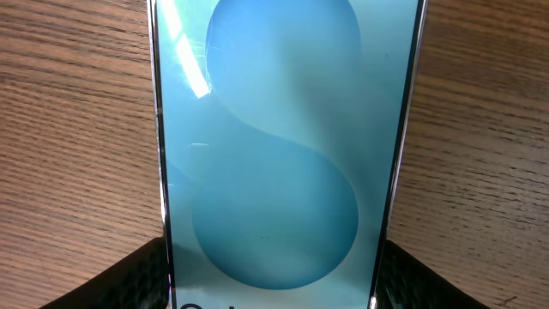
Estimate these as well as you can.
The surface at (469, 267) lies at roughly 10.2 centimeters from the camera.
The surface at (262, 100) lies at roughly 7.3 centimeters from the camera.
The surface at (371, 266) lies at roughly 8.9 centimeters from the camera.
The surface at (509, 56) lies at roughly 8.2 centimeters from the camera.
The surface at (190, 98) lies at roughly 7.3 centimeters from the camera.
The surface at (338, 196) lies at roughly 8.1 centimeters from the camera.
